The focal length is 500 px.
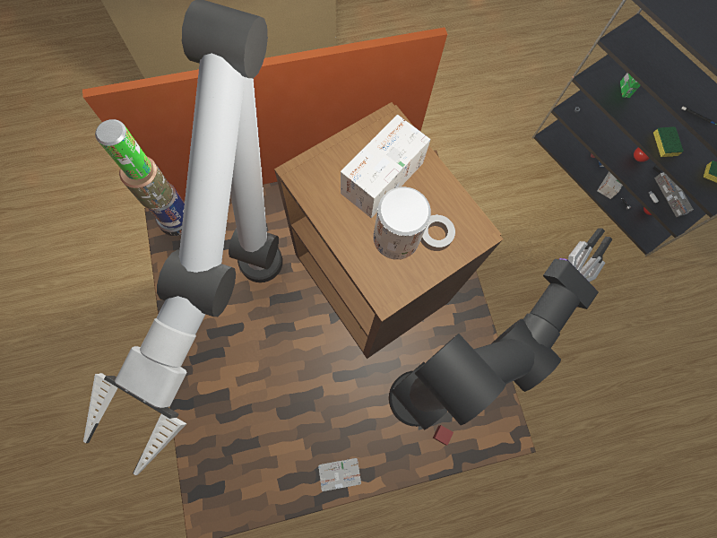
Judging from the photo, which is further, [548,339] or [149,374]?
[548,339]

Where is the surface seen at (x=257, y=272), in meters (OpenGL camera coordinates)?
(-0.238, -0.007, -1.178)

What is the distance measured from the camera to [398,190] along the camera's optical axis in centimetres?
70.1

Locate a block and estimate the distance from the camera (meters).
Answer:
[443,435], 1.085 meters

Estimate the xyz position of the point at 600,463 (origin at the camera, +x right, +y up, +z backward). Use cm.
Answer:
(92.2, -74.0, -190.6)

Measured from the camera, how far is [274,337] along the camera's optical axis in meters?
1.167

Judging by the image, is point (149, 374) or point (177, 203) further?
point (177, 203)

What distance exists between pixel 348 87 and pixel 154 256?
0.624 m

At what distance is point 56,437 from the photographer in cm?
186.2

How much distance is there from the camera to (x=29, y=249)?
2079 mm

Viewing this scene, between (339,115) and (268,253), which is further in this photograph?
(339,115)

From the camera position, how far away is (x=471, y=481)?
186.8 centimetres

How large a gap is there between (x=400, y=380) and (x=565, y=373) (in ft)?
3.836

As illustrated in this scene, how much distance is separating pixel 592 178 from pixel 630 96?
43.2 cm

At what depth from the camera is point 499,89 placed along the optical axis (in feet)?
7.914

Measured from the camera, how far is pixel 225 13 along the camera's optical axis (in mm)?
638

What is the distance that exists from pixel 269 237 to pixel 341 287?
222 mm

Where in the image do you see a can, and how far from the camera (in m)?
[401,222], 0.686 m

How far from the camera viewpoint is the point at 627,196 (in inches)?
88.25
